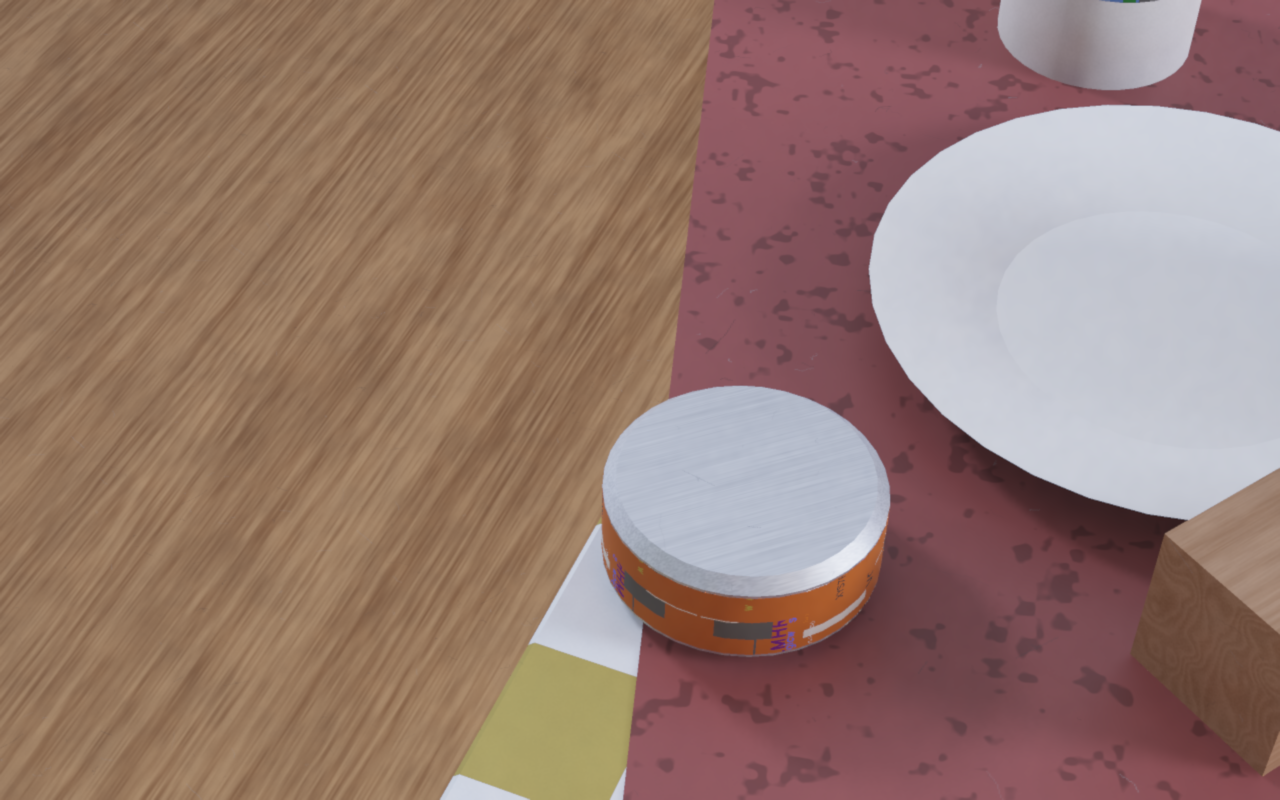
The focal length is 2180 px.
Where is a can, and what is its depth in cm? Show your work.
Position in the image: (743, 520)
Opposite edges: (602, 518), (886, 524)
Size in the image = √((886 − 602)² + (524 − 518)²) = 284 px
Physical size ≈ 8.2 cm
Distance from the camera = focal length × physical size ÷ size in the image = 2180 × 8.2 ÷ 284 = 62.9 cm
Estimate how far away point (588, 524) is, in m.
1.817
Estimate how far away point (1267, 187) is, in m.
0.781
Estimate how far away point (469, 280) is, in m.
2.031
